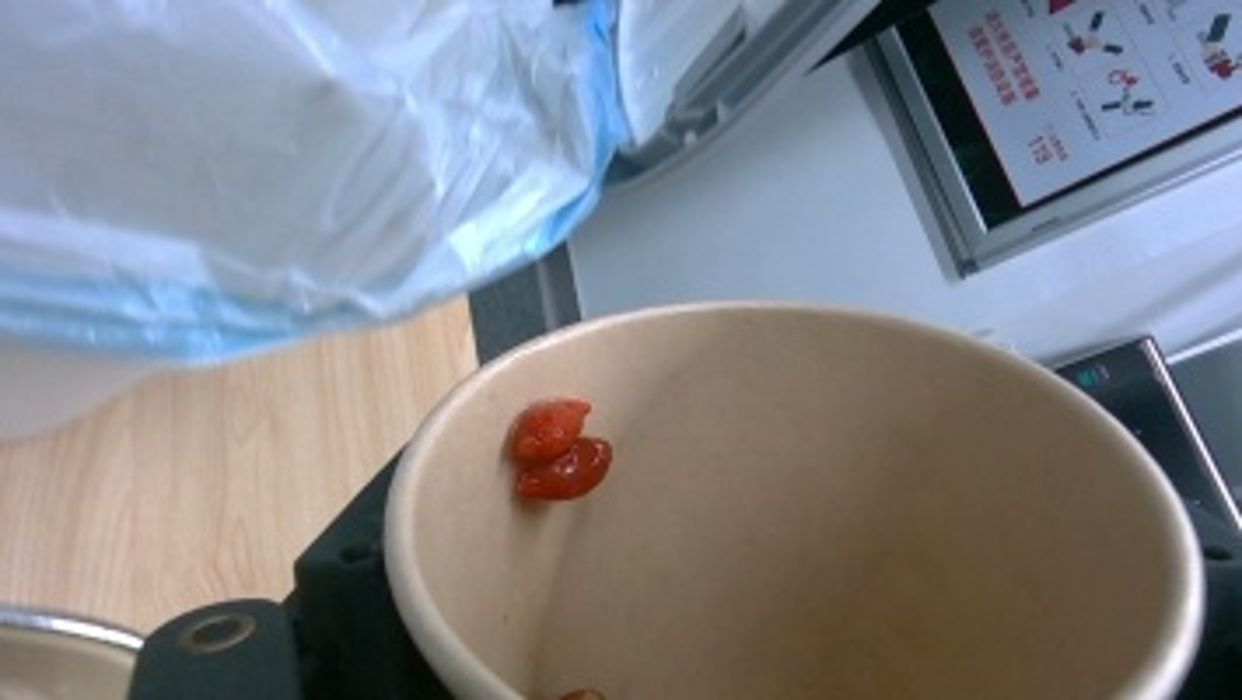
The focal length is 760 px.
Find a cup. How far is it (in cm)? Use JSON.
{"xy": [865, 579], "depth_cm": 12.3}
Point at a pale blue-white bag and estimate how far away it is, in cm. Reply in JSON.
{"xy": [246, 173], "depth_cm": 16.2}
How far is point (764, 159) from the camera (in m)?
1.65
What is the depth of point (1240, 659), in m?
0.07
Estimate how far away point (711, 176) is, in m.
1.71
